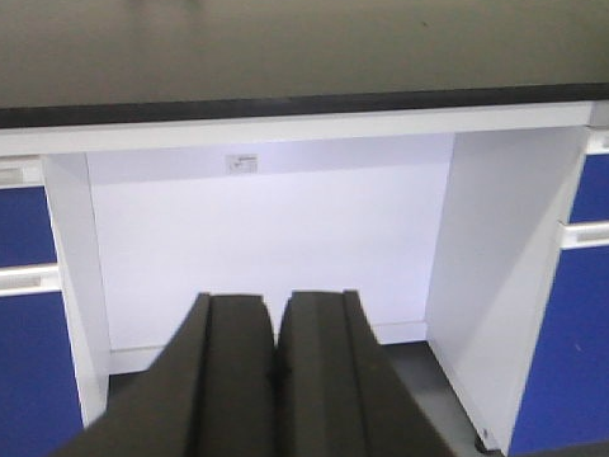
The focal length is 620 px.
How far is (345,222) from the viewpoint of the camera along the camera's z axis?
1.251m

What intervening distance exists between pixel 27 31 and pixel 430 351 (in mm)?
1068

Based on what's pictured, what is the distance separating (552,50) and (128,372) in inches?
39.12

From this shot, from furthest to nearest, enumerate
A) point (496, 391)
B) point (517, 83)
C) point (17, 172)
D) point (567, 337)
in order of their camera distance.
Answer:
point (496, 391) → point (567, 337) → point (517, 83) → point (17, 172)

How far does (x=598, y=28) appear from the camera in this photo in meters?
1.001

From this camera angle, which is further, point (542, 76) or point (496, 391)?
point (496, 391)

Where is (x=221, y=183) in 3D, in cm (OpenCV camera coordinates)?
(-15.3, -8.3, 114.6)

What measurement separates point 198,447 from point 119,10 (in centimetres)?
101.7

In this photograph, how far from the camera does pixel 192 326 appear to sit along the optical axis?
0.106 meters

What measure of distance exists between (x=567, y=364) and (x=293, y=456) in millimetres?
1074

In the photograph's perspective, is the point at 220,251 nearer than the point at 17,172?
No

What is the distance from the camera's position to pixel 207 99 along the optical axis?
0.679 metres

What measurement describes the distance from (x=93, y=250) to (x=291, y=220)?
371 mm

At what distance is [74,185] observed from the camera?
0.896m

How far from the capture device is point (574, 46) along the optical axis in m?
0.908

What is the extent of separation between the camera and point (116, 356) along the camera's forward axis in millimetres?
1290

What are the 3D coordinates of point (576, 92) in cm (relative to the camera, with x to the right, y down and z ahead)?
(33.2, -16.8, 77.8)

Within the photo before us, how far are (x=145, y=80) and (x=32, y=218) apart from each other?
0.211 metres

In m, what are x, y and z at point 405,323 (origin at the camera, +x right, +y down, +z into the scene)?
(0.221, 0.207, 1.419)

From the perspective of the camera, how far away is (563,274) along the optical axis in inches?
37.33

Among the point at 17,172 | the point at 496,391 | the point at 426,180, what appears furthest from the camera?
the point at 426,180

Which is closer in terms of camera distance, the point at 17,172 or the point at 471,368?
the point at 17,172

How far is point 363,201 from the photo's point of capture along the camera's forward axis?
1232 millimetres
